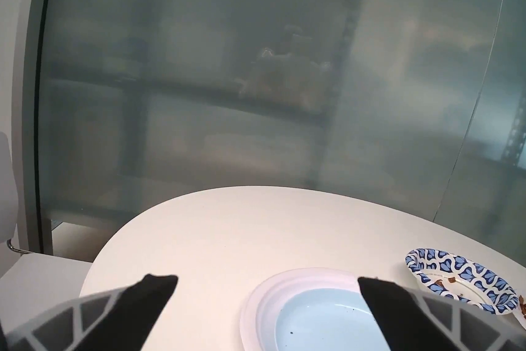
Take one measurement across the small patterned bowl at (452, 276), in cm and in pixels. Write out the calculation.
True size ≈ 18.1 cm
Opposite edges: (405, 260), (518, 299)
Size in pixels = √((518 − 405)² + (299 − 260)²) = 120 px
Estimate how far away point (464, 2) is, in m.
0.785
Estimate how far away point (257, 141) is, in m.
0.911
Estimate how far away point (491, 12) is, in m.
0.793
